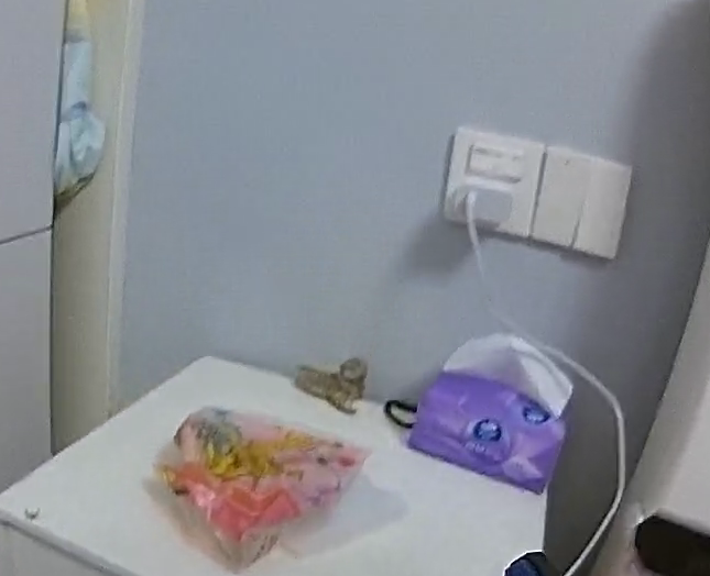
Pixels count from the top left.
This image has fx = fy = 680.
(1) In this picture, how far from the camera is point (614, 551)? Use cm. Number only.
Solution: 50.4
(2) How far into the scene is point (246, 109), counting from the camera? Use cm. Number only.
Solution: 64.6
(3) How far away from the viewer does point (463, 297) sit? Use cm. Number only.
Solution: 64.0
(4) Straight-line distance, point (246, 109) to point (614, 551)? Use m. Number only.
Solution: 0.522
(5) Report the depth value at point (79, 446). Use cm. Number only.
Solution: 49.2
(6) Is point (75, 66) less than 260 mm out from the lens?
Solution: No.
